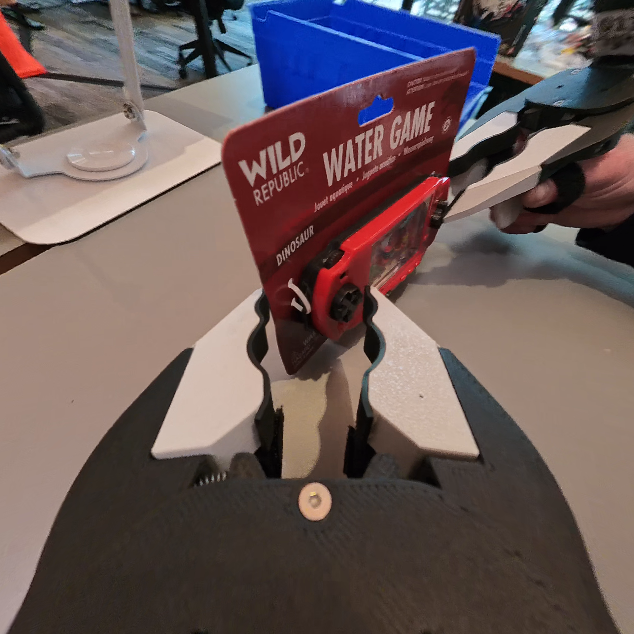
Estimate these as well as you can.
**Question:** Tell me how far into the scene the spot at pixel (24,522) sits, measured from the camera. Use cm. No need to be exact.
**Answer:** about 13 cm

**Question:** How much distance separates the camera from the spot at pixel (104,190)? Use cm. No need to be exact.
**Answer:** about 27 cm

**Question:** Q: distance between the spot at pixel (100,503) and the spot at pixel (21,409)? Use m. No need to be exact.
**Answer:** about 0.17 m

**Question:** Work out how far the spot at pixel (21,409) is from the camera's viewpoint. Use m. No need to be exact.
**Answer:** about 0.16 m

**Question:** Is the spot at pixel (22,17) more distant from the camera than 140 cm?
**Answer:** yes

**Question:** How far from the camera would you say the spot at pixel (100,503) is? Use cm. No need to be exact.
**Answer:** about 5 cm

